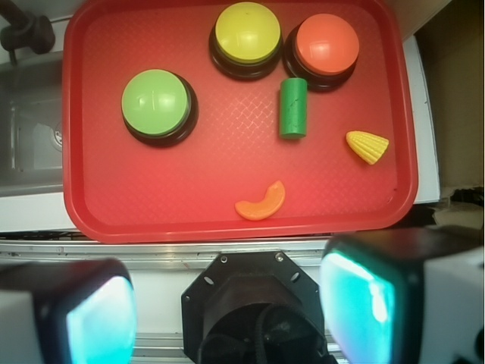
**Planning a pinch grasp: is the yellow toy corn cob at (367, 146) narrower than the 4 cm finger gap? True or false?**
True

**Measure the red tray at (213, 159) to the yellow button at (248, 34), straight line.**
Approximately 14.1 cm.

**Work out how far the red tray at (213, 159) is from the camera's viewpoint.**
29.1 cm.

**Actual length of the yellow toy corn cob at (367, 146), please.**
close to 4.5 cm

